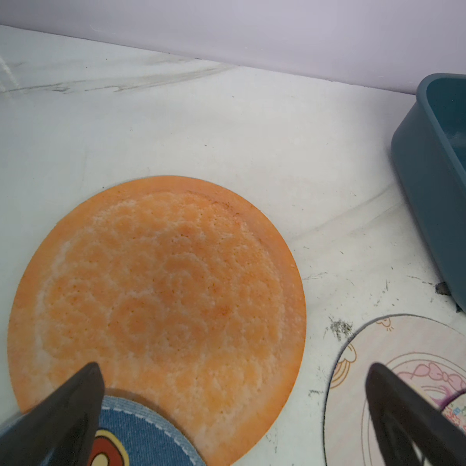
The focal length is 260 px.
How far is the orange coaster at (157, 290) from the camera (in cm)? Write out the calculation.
Actual size ≈ 21.2 cm
Edges: (25, 271), (303, 351)
Size in pixels = √((303 − 25)² + (351 − 271)²) = 289 px
Distance = focal length × actual size / size in pixels = 260 × 21.2 / 289 = 19.1 cm
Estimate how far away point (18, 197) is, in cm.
22.0
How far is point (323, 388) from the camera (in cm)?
19.5
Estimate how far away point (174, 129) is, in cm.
28.1
